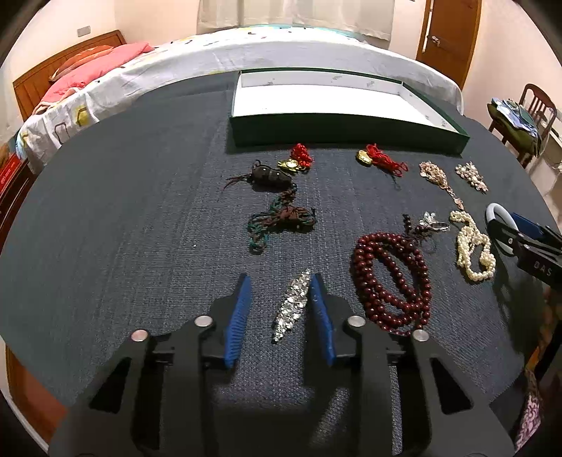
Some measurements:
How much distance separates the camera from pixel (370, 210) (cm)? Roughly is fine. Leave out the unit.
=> 16
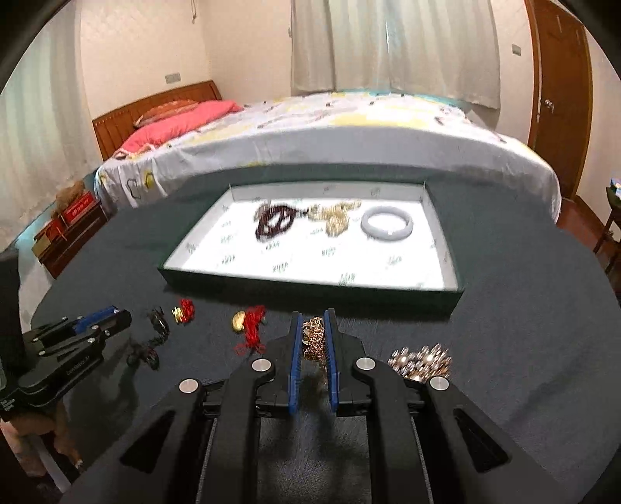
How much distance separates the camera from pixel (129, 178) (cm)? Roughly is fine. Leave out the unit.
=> 81
